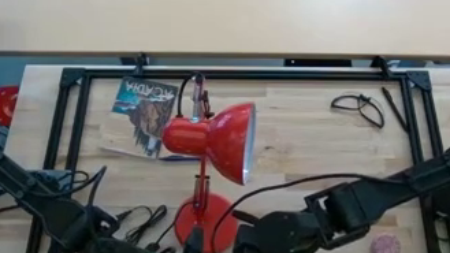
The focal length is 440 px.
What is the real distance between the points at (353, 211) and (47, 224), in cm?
43.5
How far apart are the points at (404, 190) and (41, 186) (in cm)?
52.4
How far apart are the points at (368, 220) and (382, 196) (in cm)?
4.2
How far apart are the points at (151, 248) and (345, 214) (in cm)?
30.1
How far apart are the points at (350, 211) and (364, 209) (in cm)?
1.9
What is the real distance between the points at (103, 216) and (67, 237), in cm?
5.6
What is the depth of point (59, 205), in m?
0.635
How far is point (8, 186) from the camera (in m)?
0.628
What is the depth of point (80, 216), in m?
0.633
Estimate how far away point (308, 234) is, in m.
0.598
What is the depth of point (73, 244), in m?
0.621
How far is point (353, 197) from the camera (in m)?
0.614
